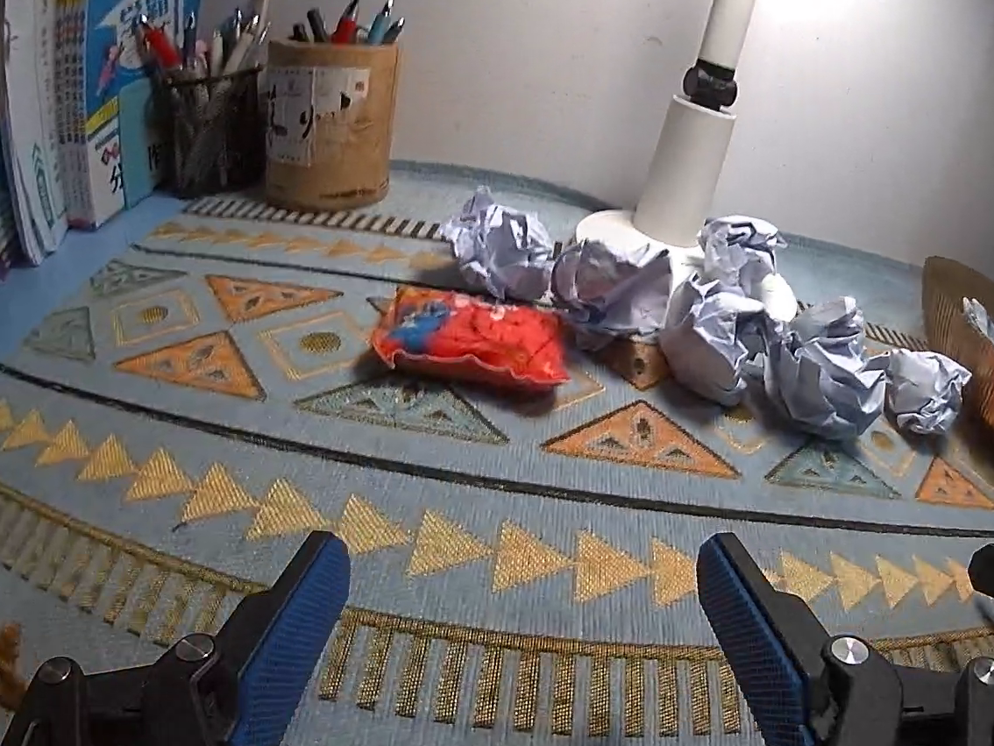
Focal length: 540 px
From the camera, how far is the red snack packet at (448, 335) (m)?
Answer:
Close to 0.223 m.
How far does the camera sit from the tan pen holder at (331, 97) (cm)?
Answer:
Roughly 29.4 cm.
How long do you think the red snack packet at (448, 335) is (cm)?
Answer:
About 8.3 cm.
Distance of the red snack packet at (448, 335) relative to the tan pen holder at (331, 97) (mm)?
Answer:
The distance is about 202 mm.
